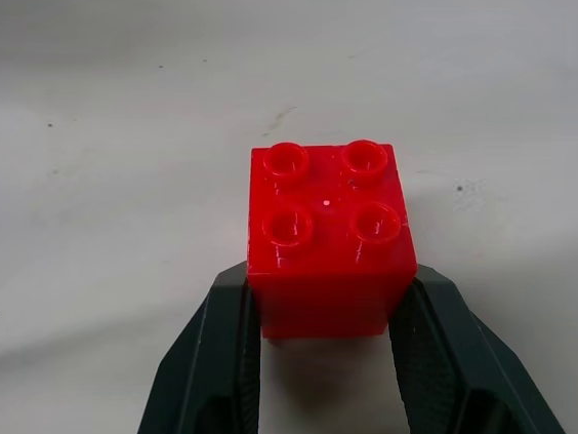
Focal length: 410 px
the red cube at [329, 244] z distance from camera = 7.6 cm
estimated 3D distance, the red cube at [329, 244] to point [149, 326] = 5.6 cm
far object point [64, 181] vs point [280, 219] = point [64, 181]
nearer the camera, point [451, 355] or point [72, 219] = point [451, 355]
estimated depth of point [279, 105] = 15.2 cm
